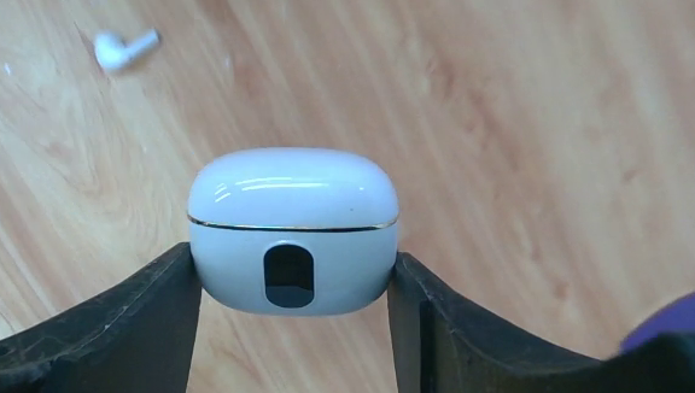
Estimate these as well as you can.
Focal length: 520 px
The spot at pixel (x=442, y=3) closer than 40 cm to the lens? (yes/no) yes
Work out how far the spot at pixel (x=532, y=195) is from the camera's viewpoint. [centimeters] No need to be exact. approximately 32 cm
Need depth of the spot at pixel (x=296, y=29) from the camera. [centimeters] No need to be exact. approximately 28 cm
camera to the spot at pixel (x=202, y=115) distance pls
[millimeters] approximately 266 mm
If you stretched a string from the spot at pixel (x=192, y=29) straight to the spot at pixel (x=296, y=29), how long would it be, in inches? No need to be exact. approximately 2 in
